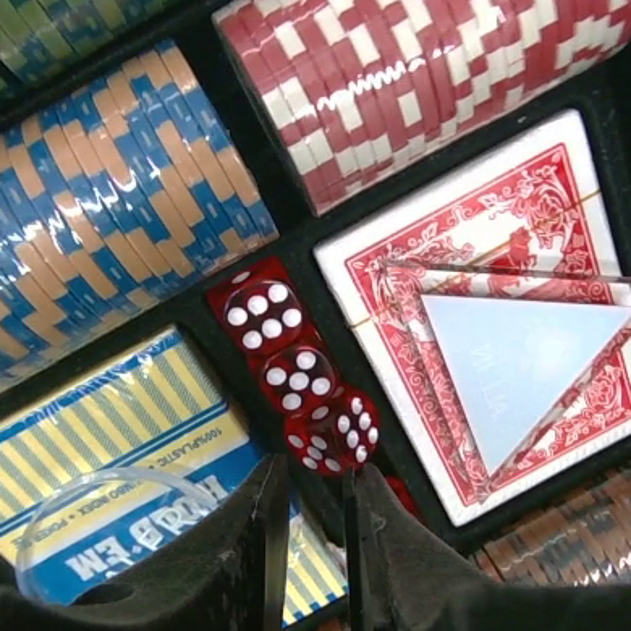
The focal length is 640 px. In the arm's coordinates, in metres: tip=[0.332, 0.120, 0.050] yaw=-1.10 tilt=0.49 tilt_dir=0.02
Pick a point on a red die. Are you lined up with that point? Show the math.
Red die: pixel (334, 437)
Spot straight below the gripper: (313, 459)
Gap right in the picture ≈ 0.005 m
Gap up in the picture ≈ 0.005 m
Picture right, in the arm's axes = (cos(yaw), sin(yaw)) = (cos(-1.10), sin(-1.10)) = (0.454, -0.891)
Picture up, in the arm's axes = (-sin(yaw), cos(yaw)) = (0.891, 0.454)
Move = gap right × picture right + gap up × picture up = 0.005 × (0.454, -0.891) + 0.005 × (0.891, 0.454) = (0.007, -0.002) m
Target = tip + move = (0.332, 0.120) + (0.007, -0.002) = (0.339, 0.118) m
Distance to move = √(0.007² + (-0.002)²) = 0.007 m
Lined up (within 0.02 m)? 0.007 < 0.02, so yes
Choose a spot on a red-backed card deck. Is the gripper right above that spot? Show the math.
Red-backed card deck: pixel (521, 209)
Spot straight below the gripper: (313, 459)
Gap right in the picture ≈ 0.050 m
Gap up in the picture ≈ 0.056 m
Picture right, in the arm's axes = (cos(yaw), sin(yaw)) = (cos(-1.10), sin(-1.10)) = (0.454, -0.891)
Picture up, in the arm's axes = (-sin(yaw), cos(yaw)) = (0.891, 0.454)
Move = gap right × picture right + gap up × picture up = 0.050 × (0.454, -0.891) + 0.056 × (0.891, 0.454) = (0.073, -0.019) m
Target = tip + move = (0.332, 0.120) + (0.073, -0.019) = (0.405, 0.101) m
Distance to move = √(0.073² + (-0.019)²) = 0.075 m
Lined up (within 0.02 m)? 0.075 ≥ 0.02, so no
